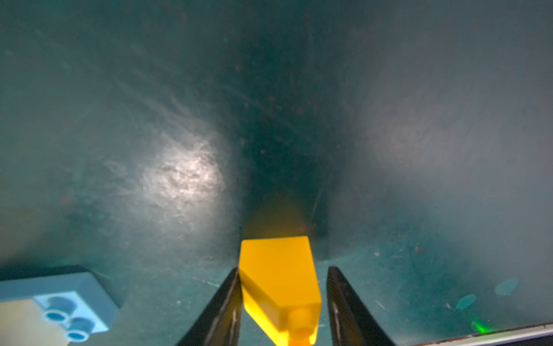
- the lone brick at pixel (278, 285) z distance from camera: 8 cm.
